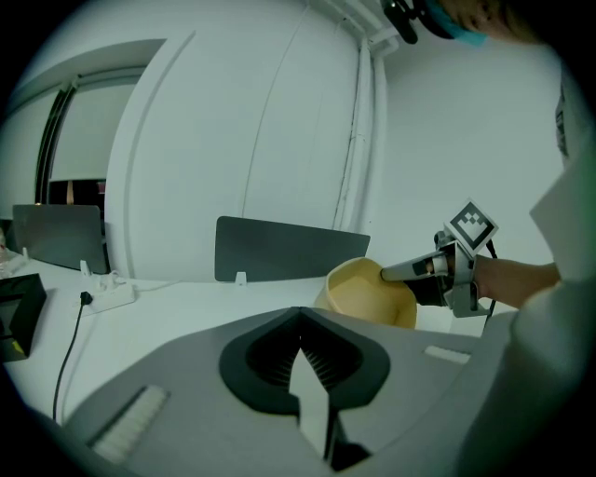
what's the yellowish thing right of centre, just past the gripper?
It's a pale yellow, open-topped container that looks like a bowl or bucket.
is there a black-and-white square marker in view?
Yes, on the right.
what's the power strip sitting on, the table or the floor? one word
Table
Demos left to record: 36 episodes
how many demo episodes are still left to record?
There are 36 episodes left to record.
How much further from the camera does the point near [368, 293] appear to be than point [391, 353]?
approx. 19.9 cm
